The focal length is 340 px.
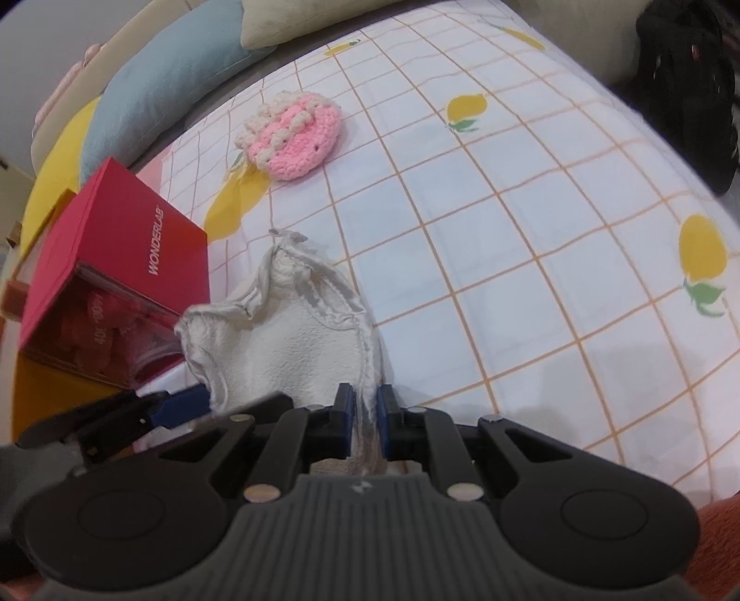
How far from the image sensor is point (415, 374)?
173mm

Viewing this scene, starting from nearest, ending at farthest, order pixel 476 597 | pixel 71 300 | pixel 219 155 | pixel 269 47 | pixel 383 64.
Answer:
pixel 476 597 → pixel 71 300 → pixel 383 64 → pixel 219 155 → pixel 269 47

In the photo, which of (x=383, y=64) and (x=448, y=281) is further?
(x=383, y=64)

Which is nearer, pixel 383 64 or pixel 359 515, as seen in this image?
pixel 359 515

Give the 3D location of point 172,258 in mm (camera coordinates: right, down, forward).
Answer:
(-143, -39, 227)

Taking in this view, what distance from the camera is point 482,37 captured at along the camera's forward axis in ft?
0.850

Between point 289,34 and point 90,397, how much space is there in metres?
0.498

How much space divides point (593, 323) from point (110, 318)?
284 mm

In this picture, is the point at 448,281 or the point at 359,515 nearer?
the point at 359,515

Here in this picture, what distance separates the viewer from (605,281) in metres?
0.149

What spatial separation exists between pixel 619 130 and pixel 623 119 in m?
0.021

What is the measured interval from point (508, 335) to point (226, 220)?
0.803 feet

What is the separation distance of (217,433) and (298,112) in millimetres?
264

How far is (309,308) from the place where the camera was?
0.555ft

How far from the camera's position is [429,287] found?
187mm

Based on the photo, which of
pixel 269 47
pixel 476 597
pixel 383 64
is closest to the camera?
pixel 476 597

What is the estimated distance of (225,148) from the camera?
33.6cm

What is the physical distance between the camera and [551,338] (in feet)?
0.501

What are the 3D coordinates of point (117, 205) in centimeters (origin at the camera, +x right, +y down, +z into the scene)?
(-16.8, -7.2, 18.4)

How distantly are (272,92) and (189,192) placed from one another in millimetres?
156

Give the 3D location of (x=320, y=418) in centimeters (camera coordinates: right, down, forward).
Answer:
(-1.3, 3.1, 9.8)

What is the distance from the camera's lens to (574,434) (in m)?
0.132

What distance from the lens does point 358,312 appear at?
6.42 inches
